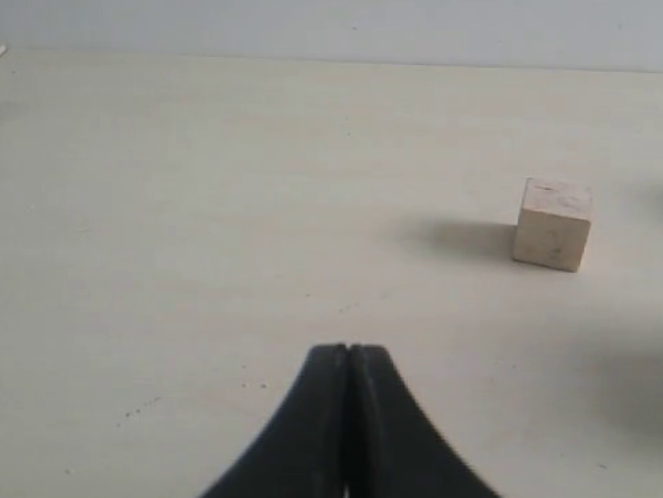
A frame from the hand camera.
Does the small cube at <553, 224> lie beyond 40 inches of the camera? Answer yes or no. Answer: No.
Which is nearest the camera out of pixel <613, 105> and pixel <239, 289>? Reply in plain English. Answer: pixel <239, 289>
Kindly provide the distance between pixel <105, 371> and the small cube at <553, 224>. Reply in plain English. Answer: 10.3 inches or so.
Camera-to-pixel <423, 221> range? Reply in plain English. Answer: Its depth is about 17.6 inches.
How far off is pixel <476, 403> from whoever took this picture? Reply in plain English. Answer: Maybe 13.0 inches.
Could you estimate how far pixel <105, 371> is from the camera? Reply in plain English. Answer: Close to 13.7 inches.
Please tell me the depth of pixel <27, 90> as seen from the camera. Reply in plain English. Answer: 23.7 inches, roughly.
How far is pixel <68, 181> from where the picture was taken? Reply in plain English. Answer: That's 19.2 inches.
